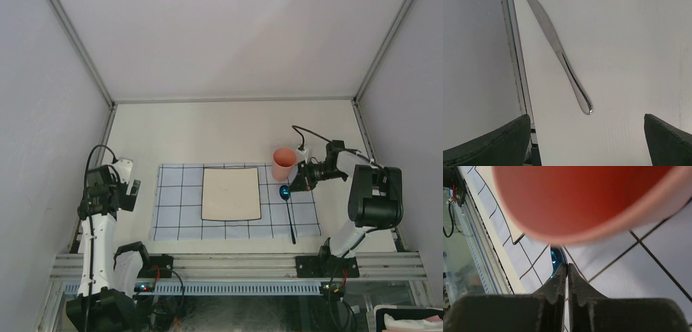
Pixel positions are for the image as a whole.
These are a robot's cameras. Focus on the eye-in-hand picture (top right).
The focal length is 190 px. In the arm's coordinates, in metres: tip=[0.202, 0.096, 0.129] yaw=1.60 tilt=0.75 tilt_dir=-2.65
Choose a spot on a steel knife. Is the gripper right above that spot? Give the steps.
Steel knife: pixel (560, 55)
Going straight down, the gripper lands at: (621, 90)
Offset right in the image ≈ -0.087 m
Offset up in the image ≈ 0.046 m
Image right, in the arm's axes = (cos(yaw), sin(yaw)) = (cos(1.60), sin(1.60)) = (-0.029, 1.000)
Image up, in the arm's axes = (-sin(yaw), cos(yaw)) = (-1.000, -0.029)
Move = offset right × image right + offset up × image up = -0.087 × (-0.029, 1.000) + 0.046 × (-1.000, -0.029) = (-0.043, -0.088) m
New position = tip + move = (0.202, 0.096) + (-0.043, -0.088) = (0.159, 0.008) m
Distance to move = √((-0.043)² + (-0.088)²) = 0.098 m
Lined up (within 0.02 m)? 0.098 ≥ 0.02, so no
